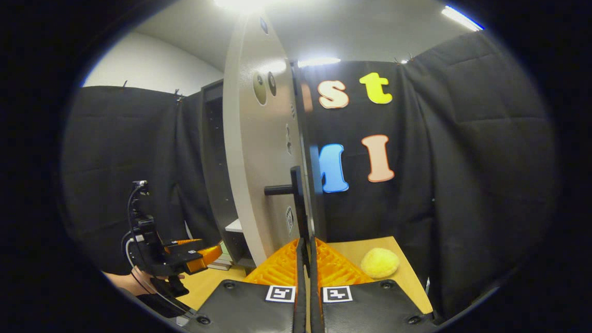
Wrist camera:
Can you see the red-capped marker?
nope
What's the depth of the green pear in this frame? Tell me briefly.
No green pear in view, so I can't say.
